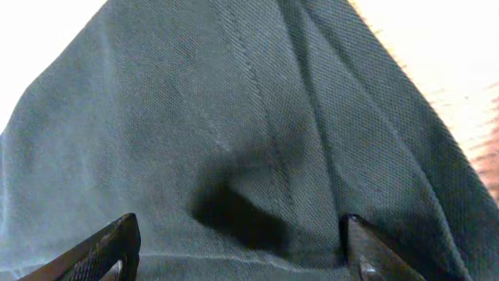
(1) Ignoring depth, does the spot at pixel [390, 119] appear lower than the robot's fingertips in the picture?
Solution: no
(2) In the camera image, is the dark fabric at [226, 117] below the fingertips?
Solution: no
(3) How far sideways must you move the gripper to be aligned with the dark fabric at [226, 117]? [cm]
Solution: left by 0.8cm
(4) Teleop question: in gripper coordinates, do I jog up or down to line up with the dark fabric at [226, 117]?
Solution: up
